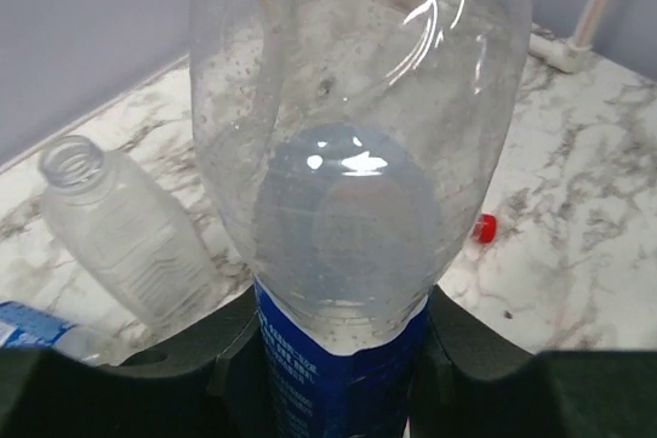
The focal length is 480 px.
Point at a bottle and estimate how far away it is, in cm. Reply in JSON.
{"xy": [123, 227], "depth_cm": 33.9}
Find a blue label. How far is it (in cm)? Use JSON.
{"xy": [12, 324], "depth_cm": 42.0}
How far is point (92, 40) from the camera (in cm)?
59.4
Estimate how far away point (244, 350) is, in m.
0.081
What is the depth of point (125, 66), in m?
0.648
